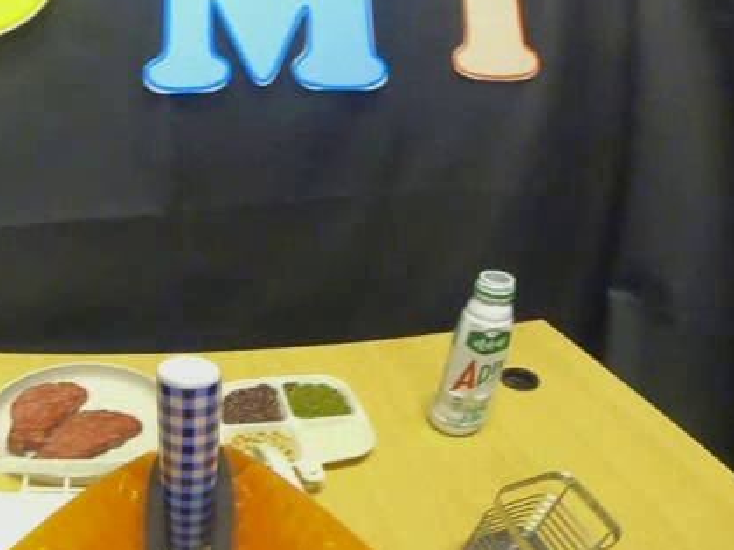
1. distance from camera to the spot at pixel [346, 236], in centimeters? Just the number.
88
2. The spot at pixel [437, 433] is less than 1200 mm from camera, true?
yes
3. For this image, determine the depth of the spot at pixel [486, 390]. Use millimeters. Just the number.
583
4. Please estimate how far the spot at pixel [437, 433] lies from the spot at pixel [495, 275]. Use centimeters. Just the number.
21
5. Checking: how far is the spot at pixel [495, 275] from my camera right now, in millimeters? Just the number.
565
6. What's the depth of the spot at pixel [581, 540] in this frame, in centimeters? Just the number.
41
